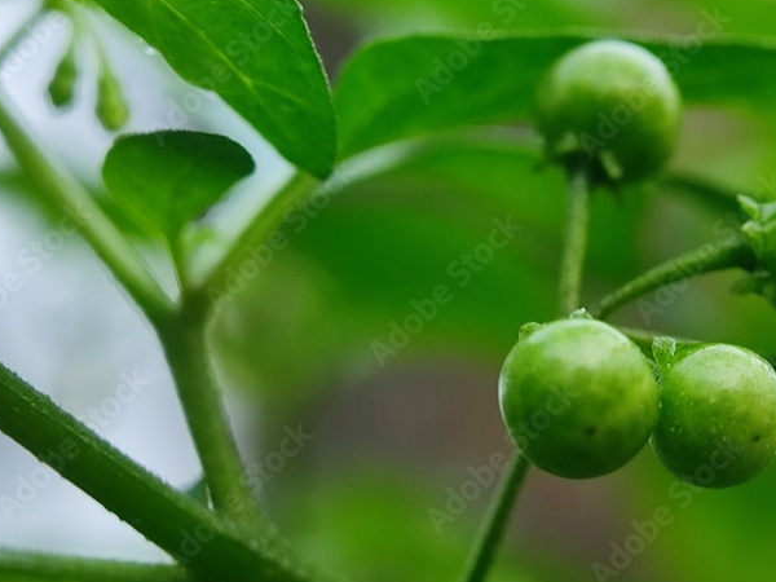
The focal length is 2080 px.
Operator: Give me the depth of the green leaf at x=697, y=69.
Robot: approximately 10.6 centimeters
